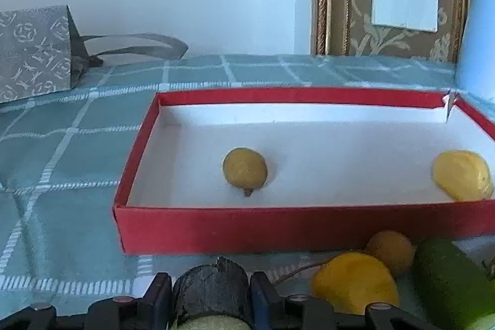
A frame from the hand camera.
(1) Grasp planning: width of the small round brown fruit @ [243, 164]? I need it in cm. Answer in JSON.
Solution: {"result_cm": 3.1}
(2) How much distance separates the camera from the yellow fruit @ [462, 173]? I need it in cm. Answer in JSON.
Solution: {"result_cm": 22.8}
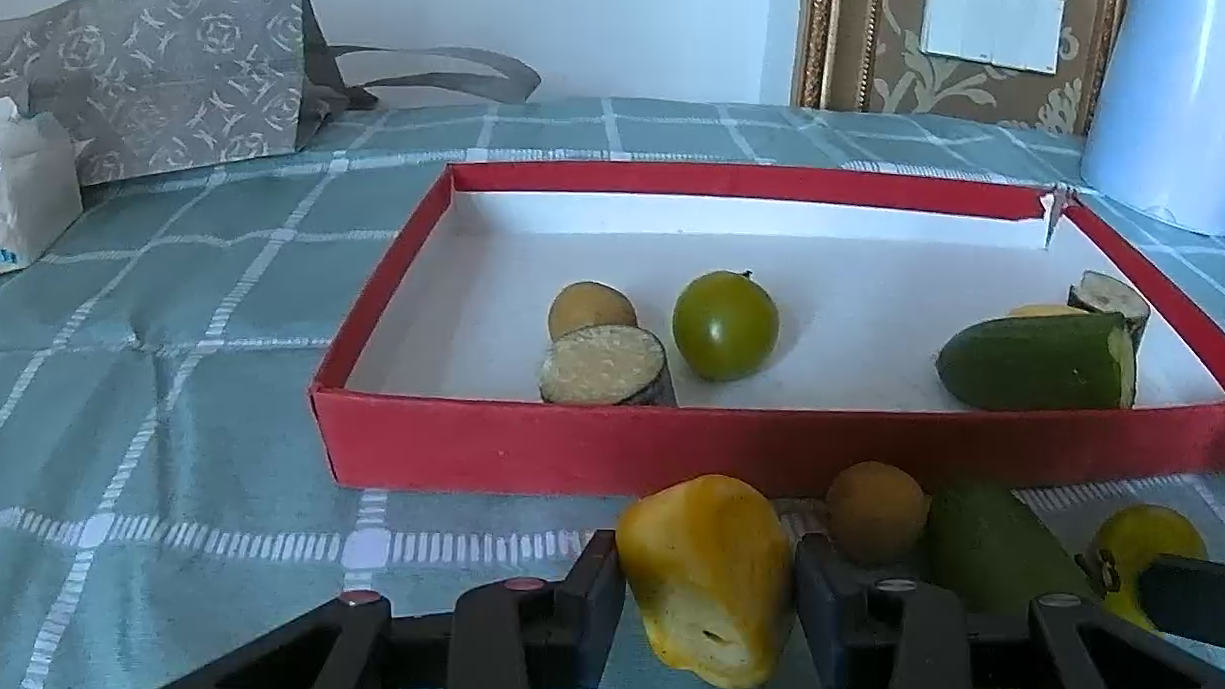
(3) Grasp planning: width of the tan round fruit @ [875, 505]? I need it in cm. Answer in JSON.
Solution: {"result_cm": 2.6}
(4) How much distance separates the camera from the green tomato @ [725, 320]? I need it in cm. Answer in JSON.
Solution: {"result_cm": 23.8}
